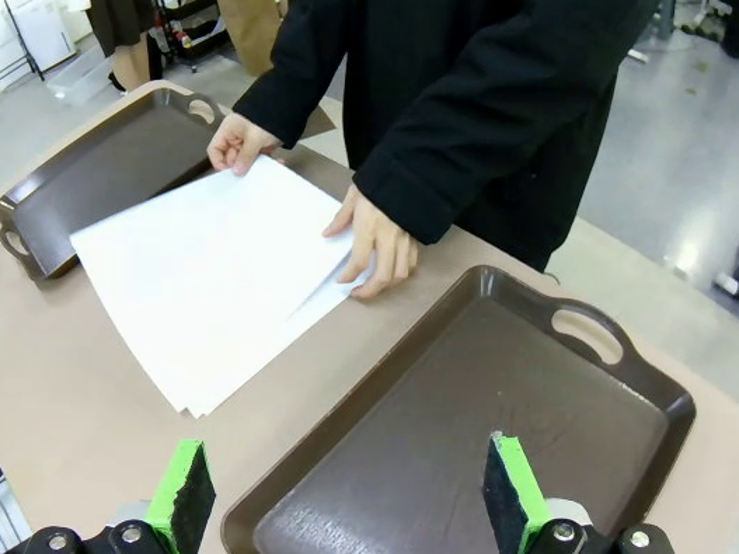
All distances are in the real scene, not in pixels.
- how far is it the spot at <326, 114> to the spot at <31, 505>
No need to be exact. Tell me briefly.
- Estimated: 2.2 m.
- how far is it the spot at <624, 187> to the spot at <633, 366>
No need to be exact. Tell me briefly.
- Estimated: 1.7 m.
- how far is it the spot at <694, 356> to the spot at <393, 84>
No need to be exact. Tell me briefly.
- Estimated: 1.4 m.
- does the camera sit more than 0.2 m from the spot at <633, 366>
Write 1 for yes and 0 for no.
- 1
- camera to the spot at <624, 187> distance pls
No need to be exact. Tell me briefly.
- I'd estimate 1.9 m.
